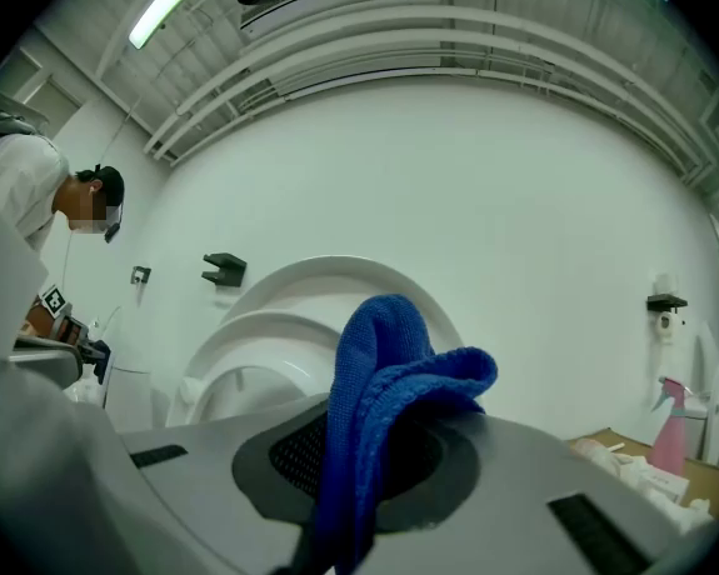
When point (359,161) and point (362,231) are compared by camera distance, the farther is point (359,161).
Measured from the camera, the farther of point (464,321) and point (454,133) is point (454,133).
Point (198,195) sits 45 in from the camera.
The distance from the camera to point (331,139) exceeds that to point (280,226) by 6 in.
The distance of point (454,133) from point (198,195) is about 69 in.
